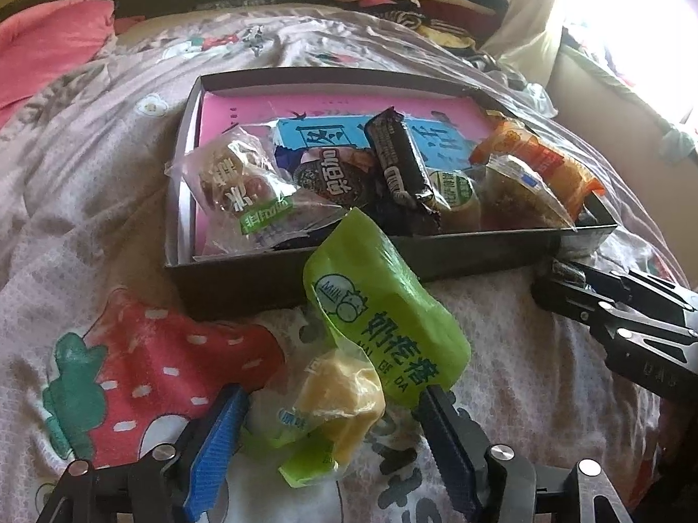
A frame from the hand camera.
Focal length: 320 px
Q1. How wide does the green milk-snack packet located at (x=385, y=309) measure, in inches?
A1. 1.3in

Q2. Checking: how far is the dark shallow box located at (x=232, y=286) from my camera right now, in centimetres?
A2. 11.5cm

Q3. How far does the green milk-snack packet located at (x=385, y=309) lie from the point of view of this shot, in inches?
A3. 4.4in

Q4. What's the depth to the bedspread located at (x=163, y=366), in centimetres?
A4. 9.9cm

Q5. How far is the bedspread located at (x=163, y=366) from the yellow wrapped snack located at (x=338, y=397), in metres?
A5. 0.062m

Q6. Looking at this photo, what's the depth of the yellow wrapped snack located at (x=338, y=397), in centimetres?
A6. 9.7cm

